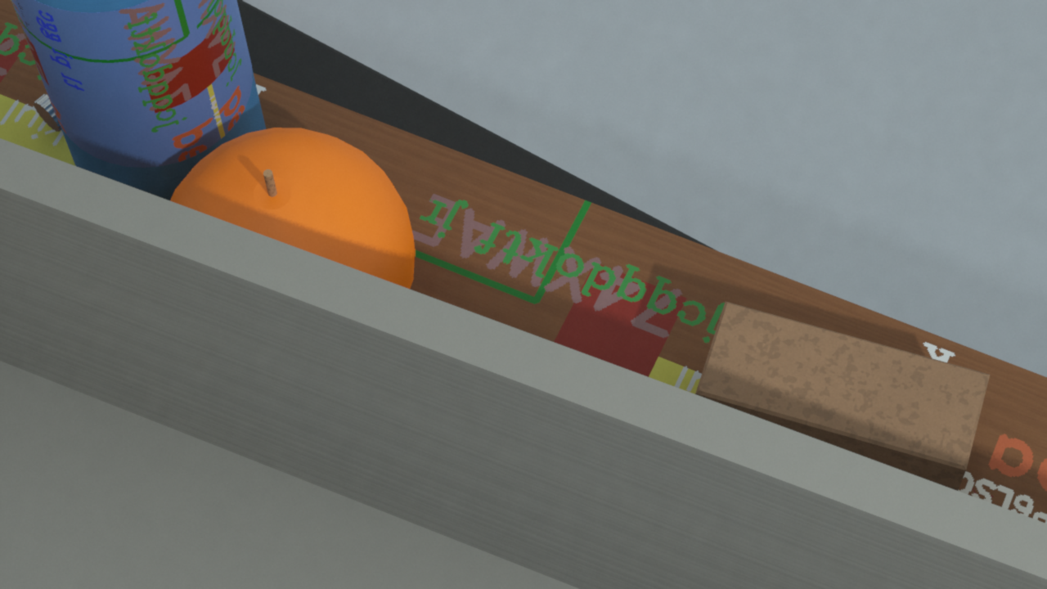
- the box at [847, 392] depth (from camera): 569 mm
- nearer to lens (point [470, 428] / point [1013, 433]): point [470, 428]
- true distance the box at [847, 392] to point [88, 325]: 207 mm
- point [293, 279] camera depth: 499 mm
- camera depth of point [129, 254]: 515 mm
